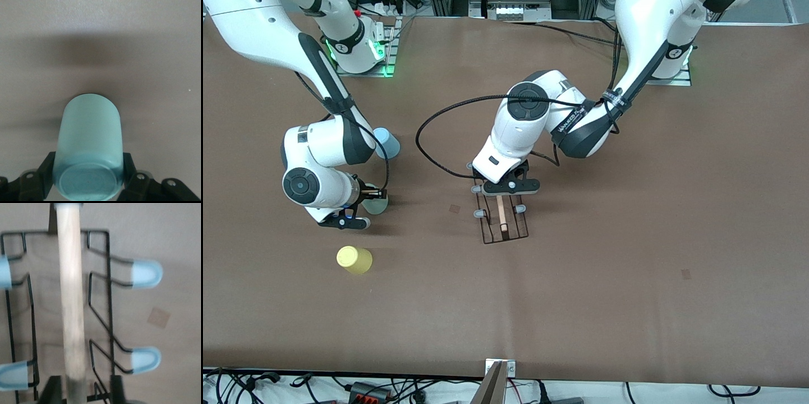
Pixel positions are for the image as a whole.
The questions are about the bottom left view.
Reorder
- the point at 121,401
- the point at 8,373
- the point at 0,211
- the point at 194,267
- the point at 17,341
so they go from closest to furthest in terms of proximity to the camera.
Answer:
the point at 121,401 → the point at 8,373 → the point at 0,211 → the point at 17,341 → the point at 194,267

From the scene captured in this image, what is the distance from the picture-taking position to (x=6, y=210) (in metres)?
0.295

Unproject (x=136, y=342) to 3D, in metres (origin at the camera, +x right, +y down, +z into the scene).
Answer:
(0.051, 0.055, 0.357)

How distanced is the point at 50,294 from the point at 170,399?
0.786 ft

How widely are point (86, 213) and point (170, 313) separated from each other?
180 mm

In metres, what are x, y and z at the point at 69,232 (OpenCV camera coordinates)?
(-0.018, -0.040, 0.139)

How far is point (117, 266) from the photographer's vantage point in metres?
0.333

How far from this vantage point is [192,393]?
1.282ft

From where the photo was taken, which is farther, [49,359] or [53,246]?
[49,359]

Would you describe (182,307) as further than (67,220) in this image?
Yes

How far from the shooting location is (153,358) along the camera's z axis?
10.90 inches

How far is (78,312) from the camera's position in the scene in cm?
14.9

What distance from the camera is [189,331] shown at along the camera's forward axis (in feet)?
1.217

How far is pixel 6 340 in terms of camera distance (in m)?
0.322

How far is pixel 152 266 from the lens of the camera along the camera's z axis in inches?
12.57

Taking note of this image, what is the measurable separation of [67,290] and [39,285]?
7.17 inches

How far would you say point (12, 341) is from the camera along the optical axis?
0.320m

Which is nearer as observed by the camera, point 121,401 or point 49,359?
point 121,401

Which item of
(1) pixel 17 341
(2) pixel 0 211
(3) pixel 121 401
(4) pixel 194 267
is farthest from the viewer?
(4) pixel 194 267

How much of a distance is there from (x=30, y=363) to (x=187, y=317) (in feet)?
0.743

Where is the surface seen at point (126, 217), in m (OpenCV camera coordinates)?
(0.033, -0.113, 0.324)

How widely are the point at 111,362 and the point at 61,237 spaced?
0.817 feet

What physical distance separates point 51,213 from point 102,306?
13.4cm
